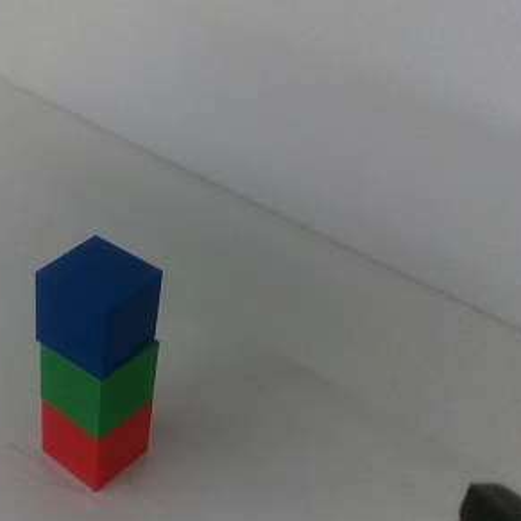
- Checking: how far is the green cube at (97, 401) from my camera right now? Tell me briefly.
- Estimated at 46.9 cm.
- Before I do anything, I need to know how wide the blue cube at (97, 285) is. Tell me briefly.
- 7.6 cm, roughly.
